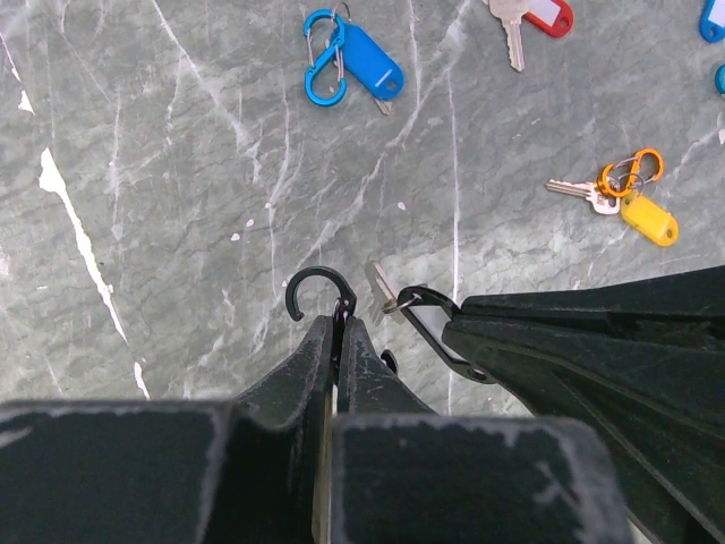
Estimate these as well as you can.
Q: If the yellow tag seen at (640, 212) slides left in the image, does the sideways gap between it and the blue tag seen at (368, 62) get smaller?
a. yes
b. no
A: a
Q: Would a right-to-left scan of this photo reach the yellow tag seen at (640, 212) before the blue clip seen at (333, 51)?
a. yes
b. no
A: a
